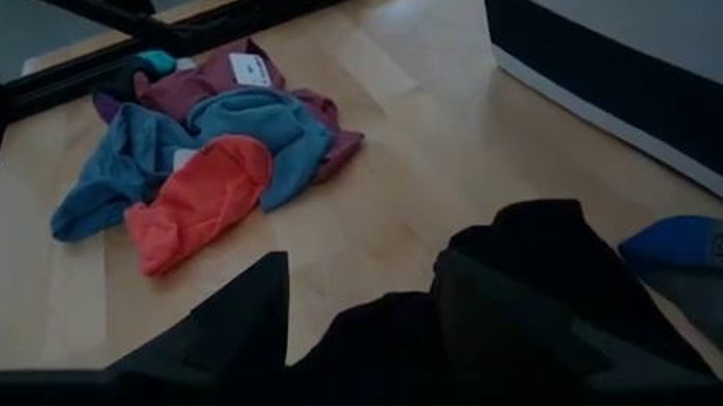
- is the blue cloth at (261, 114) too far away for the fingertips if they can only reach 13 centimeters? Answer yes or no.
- yes
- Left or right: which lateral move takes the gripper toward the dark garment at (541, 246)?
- right
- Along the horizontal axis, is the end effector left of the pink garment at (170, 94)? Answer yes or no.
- no
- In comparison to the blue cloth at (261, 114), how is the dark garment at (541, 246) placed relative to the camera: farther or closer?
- closer
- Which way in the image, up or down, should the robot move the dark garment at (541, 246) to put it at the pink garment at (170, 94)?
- up
